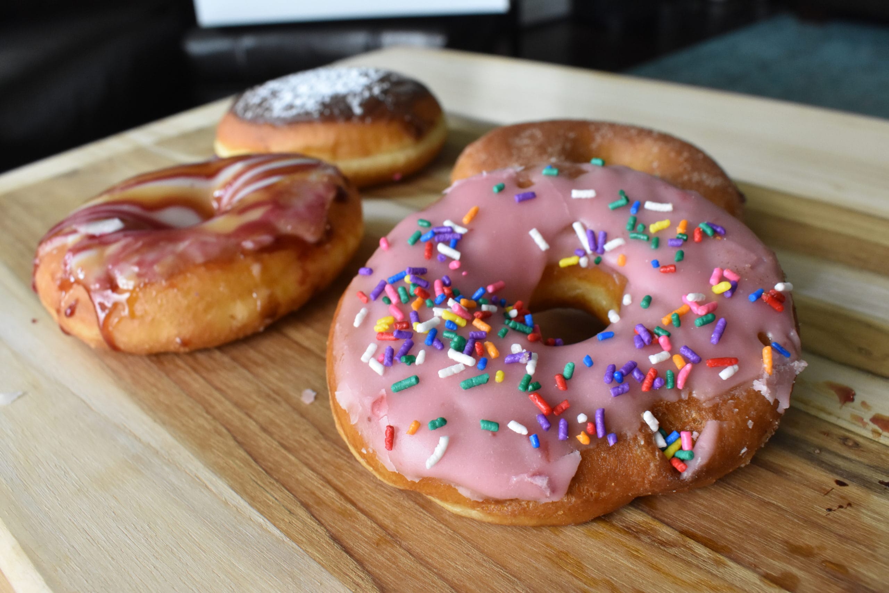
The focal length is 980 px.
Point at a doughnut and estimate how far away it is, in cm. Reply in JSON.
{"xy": [537, 389], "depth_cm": 19.5}
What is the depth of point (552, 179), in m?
0.233
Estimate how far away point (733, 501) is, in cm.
20.0
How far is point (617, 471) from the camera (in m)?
0.191
